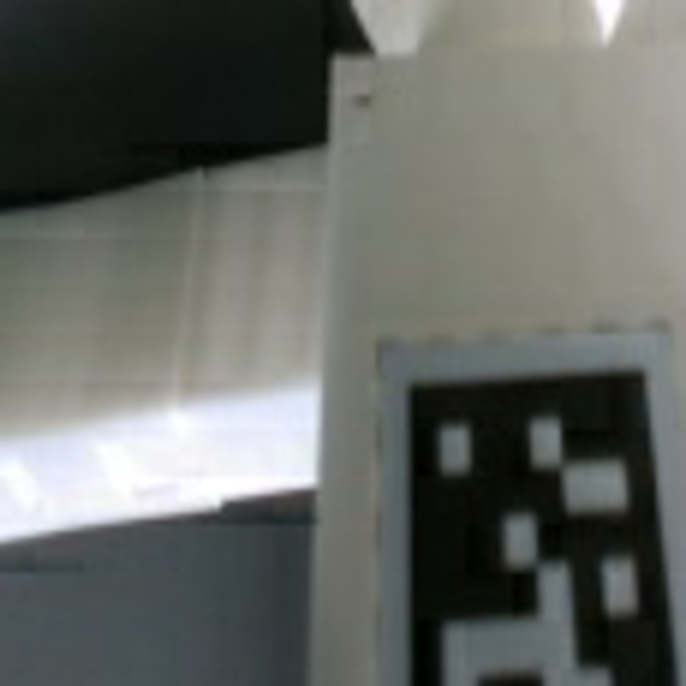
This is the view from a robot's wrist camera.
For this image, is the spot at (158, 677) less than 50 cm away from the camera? yes
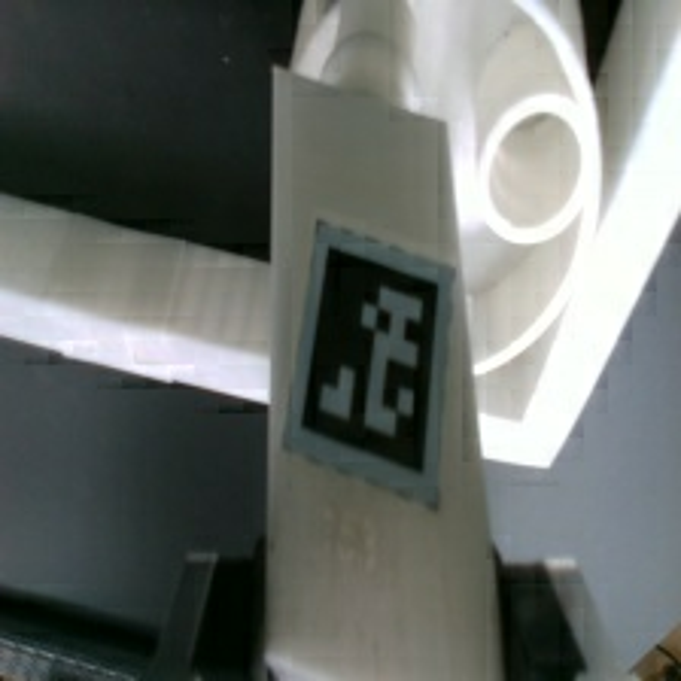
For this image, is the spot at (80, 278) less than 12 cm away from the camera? no
